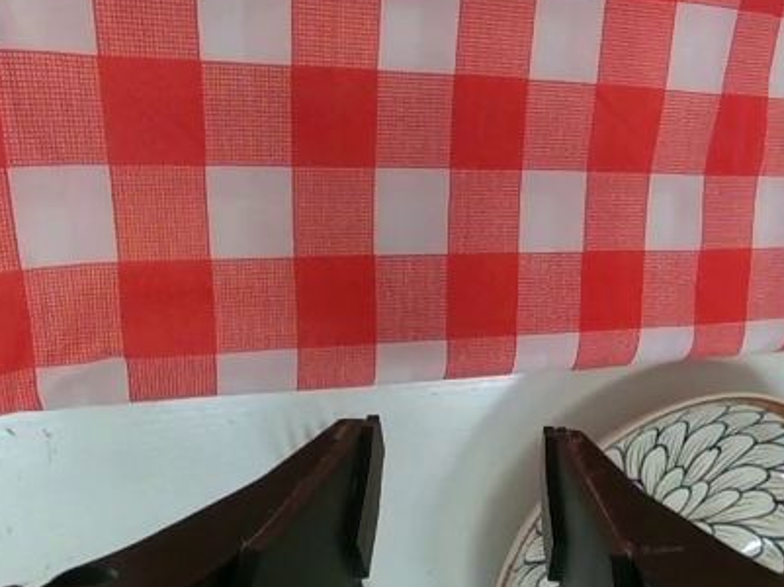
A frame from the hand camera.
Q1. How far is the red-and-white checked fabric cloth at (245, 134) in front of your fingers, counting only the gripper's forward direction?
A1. 0.134 metres or so.

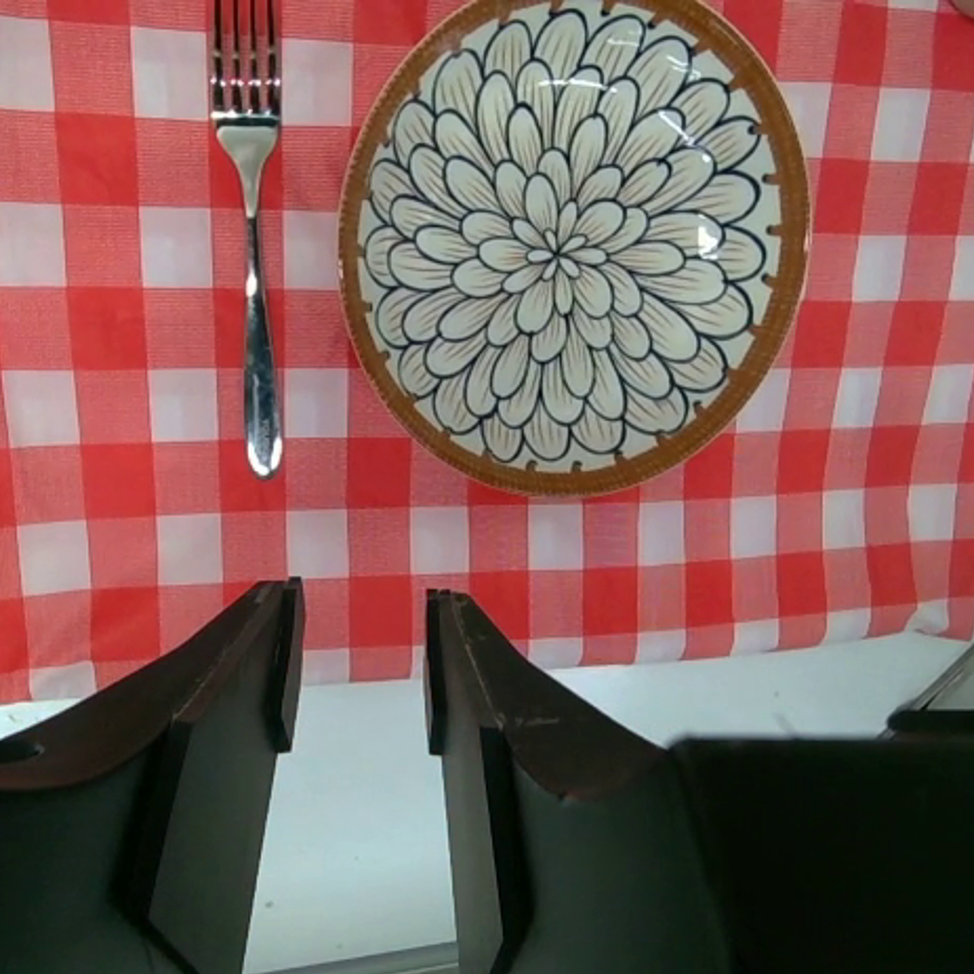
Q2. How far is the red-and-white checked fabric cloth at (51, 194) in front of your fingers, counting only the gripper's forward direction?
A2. 0.212 metres or so.

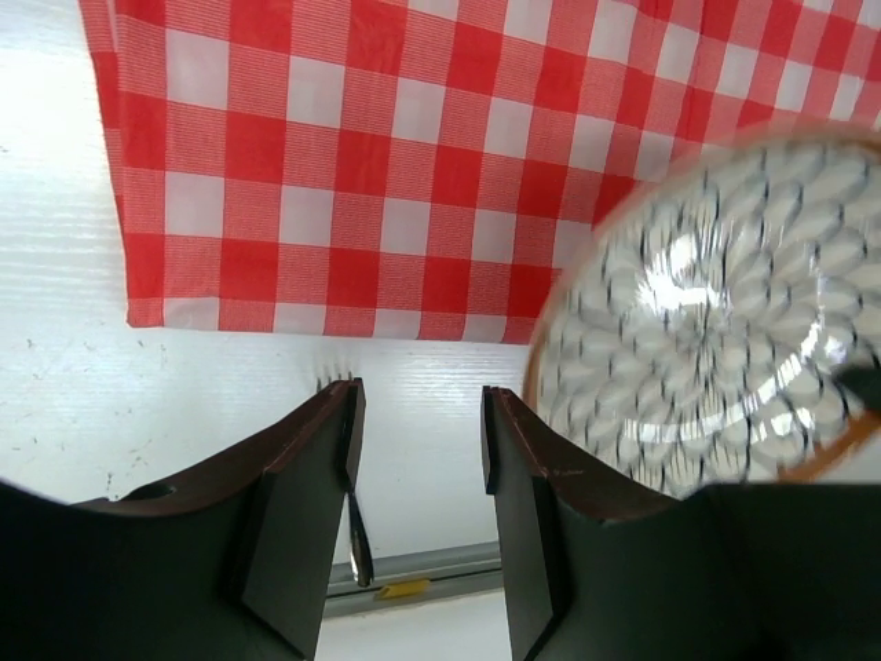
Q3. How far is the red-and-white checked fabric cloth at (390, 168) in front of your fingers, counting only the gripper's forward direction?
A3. 0.186 metres or so.

